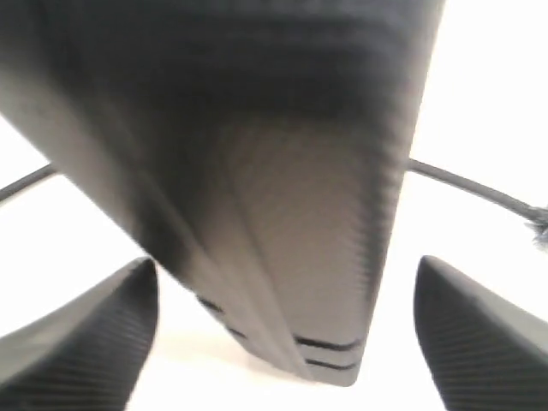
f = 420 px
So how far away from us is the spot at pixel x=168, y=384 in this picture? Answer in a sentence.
It's about 0.213 metres away.
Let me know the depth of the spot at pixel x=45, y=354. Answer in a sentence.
It's roughly 0.067 metres from the lens.
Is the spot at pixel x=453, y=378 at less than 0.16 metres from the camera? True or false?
true
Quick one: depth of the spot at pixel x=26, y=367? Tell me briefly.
About 0.062 metres from the camera.
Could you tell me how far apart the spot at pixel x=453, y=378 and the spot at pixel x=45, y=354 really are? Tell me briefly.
Straight line: 0.083 metres.
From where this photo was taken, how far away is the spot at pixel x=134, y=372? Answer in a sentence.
Its depth is about 0.102 metres.
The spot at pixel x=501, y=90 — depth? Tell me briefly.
Estimated at 0.312 metres.
